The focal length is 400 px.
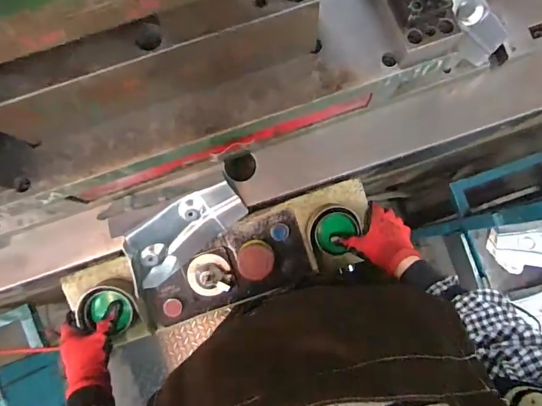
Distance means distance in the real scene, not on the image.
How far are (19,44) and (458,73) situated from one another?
1.850ft

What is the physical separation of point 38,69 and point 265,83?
243mm

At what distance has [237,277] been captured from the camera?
649 mm

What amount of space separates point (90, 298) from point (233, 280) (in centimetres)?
21.3

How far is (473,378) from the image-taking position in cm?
25.3

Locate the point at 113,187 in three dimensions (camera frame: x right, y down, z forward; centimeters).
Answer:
(-22.4, -2.2, 59.3)

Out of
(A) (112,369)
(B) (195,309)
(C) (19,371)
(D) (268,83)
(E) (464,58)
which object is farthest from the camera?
(A) (112,369)

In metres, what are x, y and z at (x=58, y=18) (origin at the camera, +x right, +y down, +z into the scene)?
(-0.137, -0.119, 0.271)

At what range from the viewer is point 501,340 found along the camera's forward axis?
39.7 centimetres

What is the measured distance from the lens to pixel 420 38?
0.463m

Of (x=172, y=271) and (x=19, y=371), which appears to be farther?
(x=19, y=371)

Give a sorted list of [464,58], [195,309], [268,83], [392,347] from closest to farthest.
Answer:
1. [392,347]
2. [268,83]
3. [464,58]
4. [195,309]

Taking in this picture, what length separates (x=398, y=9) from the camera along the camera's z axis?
45.2 centimetres

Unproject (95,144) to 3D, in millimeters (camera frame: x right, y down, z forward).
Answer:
(-218, -73, 519)

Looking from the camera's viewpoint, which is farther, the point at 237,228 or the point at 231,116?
the point at 237,228

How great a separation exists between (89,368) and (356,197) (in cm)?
45.9

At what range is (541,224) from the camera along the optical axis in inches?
36.34

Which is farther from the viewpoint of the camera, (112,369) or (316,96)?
(112,369)

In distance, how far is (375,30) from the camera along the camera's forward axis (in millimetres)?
511

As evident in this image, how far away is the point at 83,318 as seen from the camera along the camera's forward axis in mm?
622

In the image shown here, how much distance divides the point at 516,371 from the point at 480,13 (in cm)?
50.6

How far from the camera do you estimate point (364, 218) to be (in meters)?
0.637

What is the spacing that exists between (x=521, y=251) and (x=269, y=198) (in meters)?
0.717
